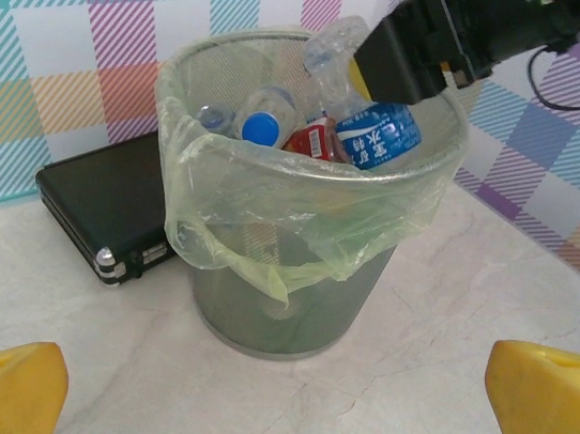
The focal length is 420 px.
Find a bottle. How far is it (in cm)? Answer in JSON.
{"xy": [264, 122], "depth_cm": 34.9}
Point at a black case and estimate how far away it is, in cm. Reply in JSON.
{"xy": [103, 194], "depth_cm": 54.6}
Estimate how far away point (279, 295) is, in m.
0.351
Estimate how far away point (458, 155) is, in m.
0.312
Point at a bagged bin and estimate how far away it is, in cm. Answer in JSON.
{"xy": [233, 189], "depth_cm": 28.0}
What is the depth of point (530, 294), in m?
0.598
